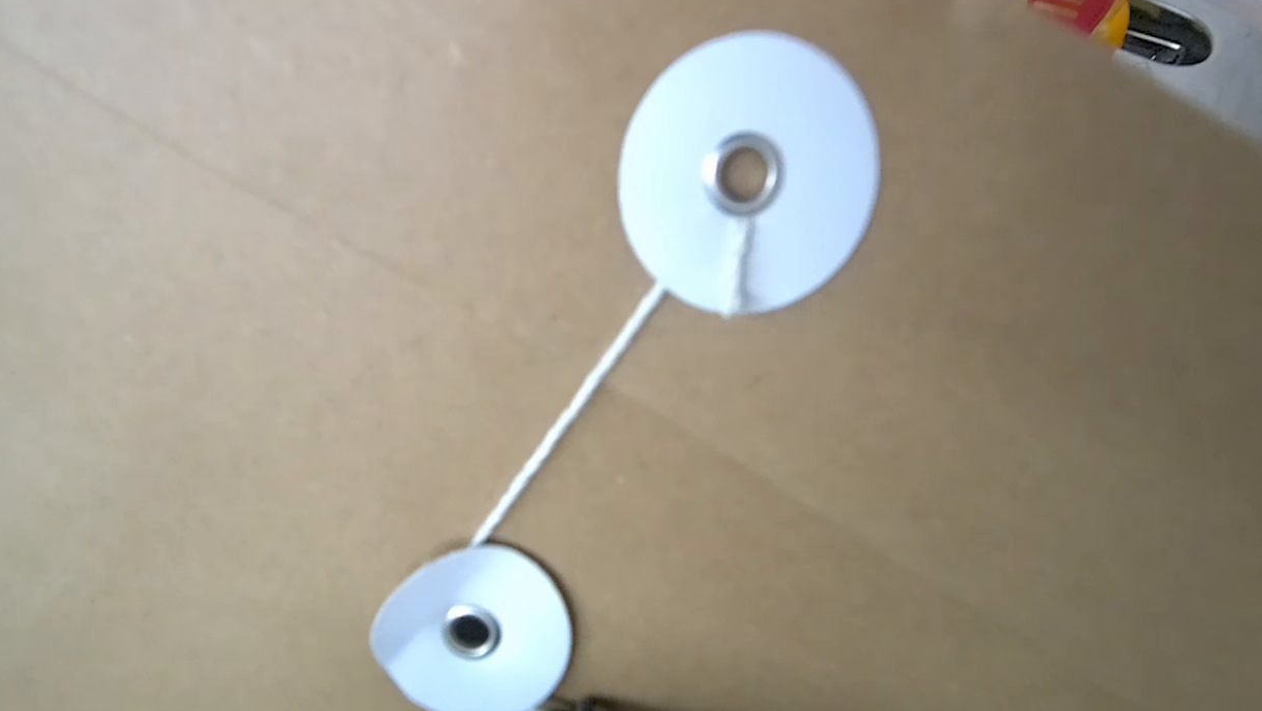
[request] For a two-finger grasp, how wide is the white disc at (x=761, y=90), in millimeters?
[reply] 24mm or so.
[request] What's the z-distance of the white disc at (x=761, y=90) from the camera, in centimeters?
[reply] Around 6.4cm.
